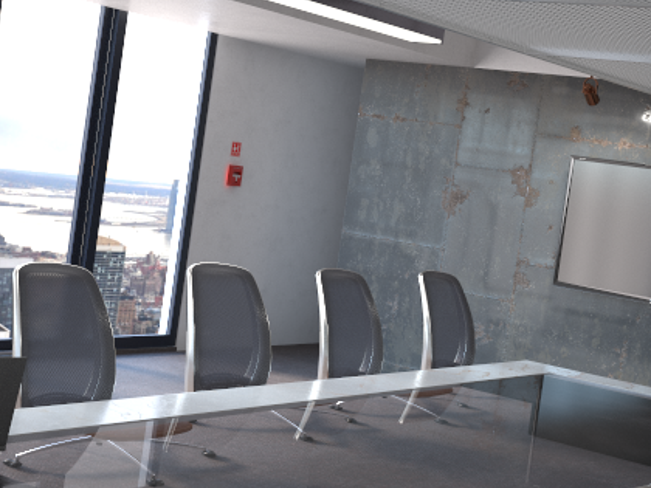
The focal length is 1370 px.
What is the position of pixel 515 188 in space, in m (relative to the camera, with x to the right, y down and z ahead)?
(1.43, -0.42, 10.32)

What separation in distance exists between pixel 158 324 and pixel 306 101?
2.46 metres

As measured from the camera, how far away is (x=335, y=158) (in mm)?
12483

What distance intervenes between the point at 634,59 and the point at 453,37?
433 cm

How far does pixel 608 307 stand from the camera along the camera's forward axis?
9870 millimetres

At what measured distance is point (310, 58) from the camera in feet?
39.2

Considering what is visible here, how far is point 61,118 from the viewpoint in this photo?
9772 millimetres

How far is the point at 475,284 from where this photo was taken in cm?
1049

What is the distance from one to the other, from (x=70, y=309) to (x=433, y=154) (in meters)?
6.00

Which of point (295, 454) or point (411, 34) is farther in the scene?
point (411, 34)

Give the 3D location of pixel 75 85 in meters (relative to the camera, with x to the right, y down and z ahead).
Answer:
(-1.79, -1.14, 9.83)

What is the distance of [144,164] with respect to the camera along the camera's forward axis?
1047cm

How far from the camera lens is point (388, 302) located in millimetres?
10924

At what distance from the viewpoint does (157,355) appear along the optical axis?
10.7 m

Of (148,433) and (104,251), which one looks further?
(104,251)

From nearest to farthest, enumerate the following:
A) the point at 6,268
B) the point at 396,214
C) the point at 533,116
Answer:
the point at 6,268 < the point at 533,116 < the point at 396,214

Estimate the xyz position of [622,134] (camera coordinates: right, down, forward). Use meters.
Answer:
(2.13, -0.79, 9.84)

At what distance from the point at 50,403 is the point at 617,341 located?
5751mm

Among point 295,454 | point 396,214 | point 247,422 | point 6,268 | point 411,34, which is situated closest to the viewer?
point 295,454

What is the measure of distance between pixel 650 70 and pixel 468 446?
8.02 feet

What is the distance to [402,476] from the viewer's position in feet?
14.1

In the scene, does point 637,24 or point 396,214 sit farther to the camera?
point 396,214

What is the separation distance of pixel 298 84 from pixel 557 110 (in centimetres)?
263
